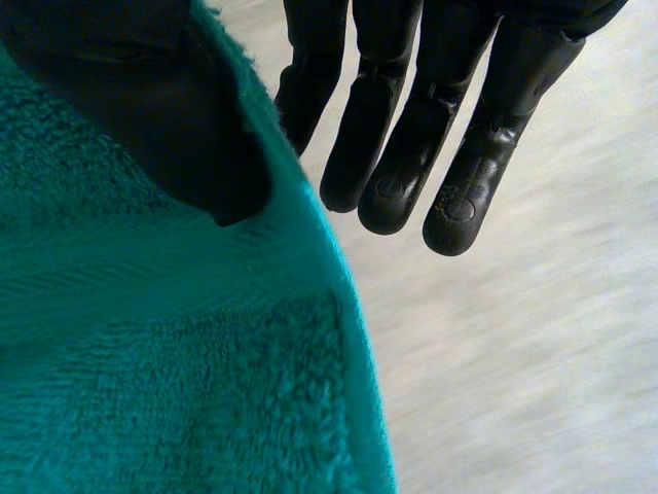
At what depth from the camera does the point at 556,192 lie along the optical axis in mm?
568

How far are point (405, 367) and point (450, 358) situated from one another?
0.06m

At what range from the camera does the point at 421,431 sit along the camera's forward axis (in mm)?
537

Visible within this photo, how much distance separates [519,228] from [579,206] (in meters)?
0.10

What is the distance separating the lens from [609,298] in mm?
577

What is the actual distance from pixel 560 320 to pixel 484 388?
0.478 ft

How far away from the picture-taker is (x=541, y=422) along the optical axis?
0.56 meters

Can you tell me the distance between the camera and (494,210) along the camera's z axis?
0.55 metres

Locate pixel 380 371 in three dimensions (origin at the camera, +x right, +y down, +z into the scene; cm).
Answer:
(7.3, 16.7, 53.2)

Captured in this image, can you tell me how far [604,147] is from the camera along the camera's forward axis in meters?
0.58

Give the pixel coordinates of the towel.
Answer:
[155,359]

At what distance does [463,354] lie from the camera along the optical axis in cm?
54.6

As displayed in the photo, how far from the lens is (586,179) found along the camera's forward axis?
57.4cm

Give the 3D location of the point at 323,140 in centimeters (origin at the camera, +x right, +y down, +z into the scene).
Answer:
(-0.3, -13.3, 52.5)

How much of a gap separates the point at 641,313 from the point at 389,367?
1.261 ft
